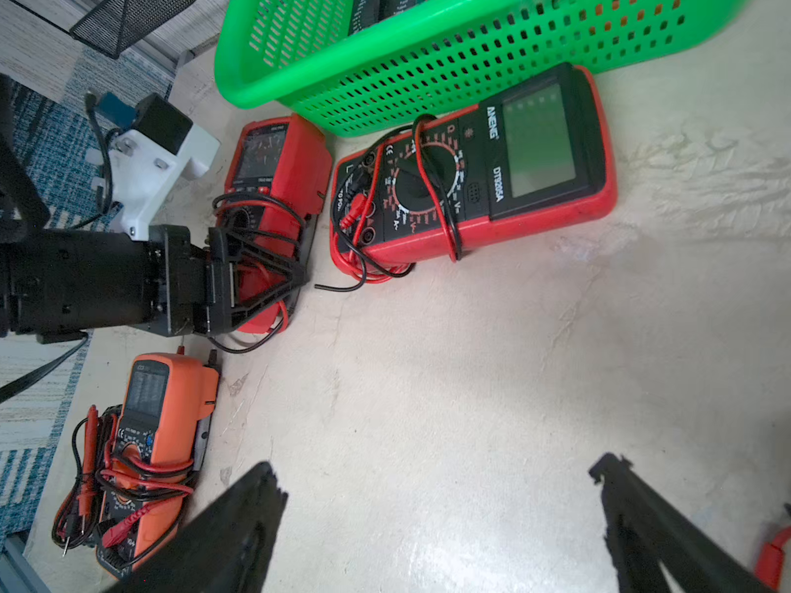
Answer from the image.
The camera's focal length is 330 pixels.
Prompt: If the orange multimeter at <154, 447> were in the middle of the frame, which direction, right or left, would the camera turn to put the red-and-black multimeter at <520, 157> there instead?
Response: Right.

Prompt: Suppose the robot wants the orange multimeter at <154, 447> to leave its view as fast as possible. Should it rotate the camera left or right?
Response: Right.

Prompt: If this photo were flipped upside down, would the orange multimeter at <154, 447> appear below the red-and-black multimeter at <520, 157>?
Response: No.

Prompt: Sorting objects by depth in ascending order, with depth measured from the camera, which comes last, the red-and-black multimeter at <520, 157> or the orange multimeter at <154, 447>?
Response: The orange multimeter.

